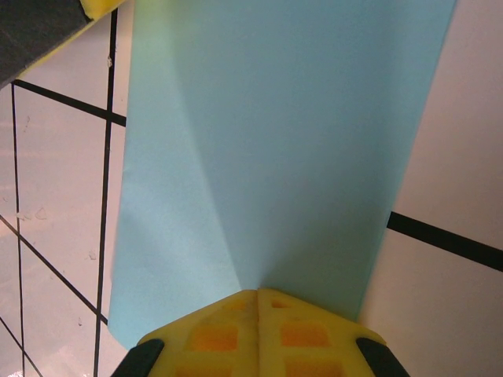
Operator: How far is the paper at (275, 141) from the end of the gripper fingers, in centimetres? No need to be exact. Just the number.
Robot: 5
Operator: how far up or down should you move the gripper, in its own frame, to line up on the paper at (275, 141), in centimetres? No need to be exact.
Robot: up: 5
